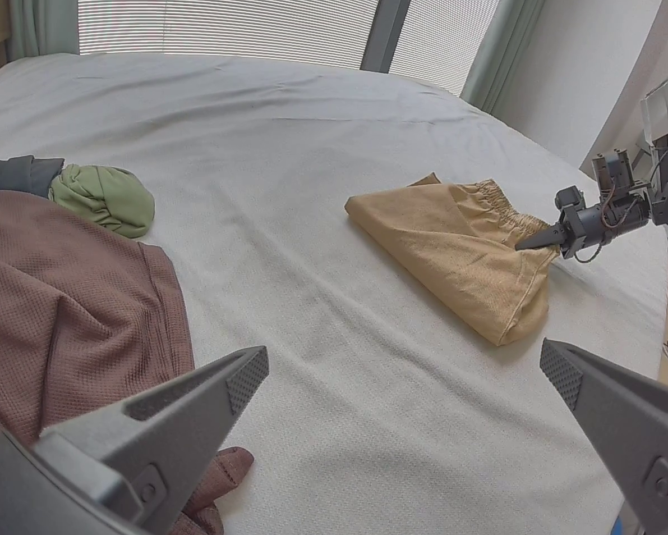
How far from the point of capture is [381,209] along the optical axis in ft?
1.136

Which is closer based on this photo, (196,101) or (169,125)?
(169,125)

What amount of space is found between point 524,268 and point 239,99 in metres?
0.639

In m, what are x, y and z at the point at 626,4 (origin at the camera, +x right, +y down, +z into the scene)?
(1.712, -1.517, 0.686)

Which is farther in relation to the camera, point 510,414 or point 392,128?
point 392,128

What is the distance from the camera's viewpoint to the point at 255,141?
46.8 cm

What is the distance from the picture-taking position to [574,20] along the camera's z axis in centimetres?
100.6

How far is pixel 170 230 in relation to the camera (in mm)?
309

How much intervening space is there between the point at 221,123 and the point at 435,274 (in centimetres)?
45.3

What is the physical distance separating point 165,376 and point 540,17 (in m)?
2.492

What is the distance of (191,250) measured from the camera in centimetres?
29.9

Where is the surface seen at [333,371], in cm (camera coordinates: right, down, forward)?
(-0.2, 8.7, 24.5)

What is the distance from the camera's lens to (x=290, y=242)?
33.4 cm

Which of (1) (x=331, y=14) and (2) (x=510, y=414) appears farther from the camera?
(1) (x=331, y=14)

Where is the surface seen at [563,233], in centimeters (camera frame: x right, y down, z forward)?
(31.5, -3.4, 32.3)

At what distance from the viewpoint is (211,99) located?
1.820 feet

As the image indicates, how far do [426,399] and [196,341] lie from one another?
0.195 meters

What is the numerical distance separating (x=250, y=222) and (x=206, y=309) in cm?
12.1

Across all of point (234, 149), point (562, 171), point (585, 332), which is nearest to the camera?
point (585, 332)

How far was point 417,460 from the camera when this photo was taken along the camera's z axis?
0.653 ft

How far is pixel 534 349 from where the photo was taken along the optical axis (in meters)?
0.276

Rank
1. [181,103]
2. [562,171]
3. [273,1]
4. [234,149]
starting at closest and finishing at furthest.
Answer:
1. [234,149]
2. [181,103]
3. [562,171]
4. [273,1]

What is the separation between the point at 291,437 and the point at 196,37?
4.343 feet
